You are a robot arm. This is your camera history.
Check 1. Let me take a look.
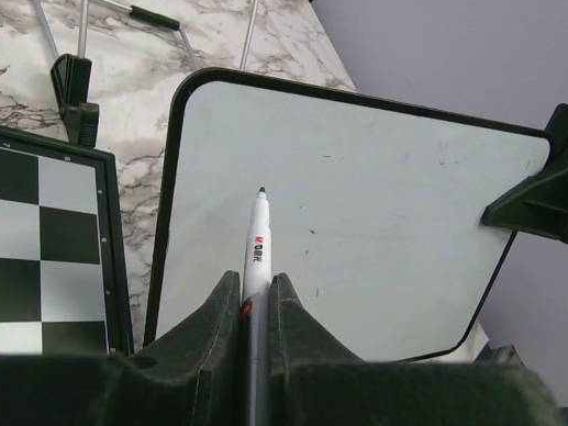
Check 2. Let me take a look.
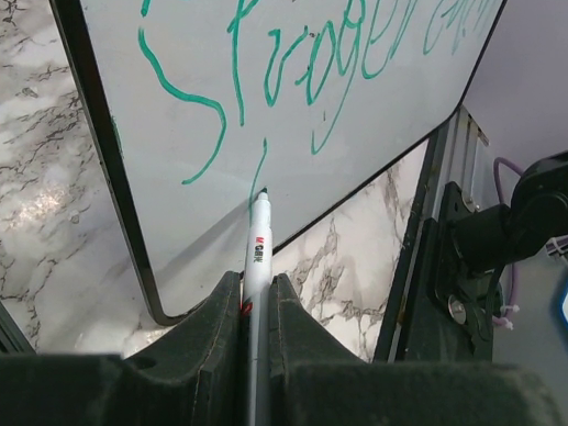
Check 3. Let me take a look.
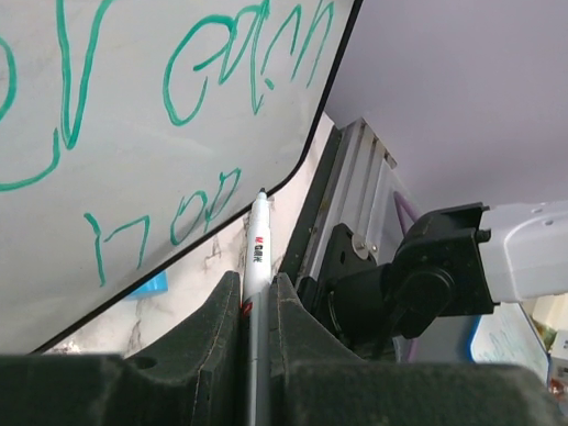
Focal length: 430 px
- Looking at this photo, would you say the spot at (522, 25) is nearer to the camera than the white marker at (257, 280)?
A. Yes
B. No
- B.
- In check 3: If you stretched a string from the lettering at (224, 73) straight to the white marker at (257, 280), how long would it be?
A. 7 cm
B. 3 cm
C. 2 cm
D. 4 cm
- A.
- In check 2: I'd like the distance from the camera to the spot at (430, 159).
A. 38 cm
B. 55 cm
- B.
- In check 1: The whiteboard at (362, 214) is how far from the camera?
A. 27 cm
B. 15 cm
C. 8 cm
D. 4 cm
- A.
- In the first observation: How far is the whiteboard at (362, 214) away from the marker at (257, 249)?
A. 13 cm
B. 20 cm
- A.
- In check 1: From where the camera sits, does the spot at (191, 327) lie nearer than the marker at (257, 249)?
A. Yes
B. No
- A.
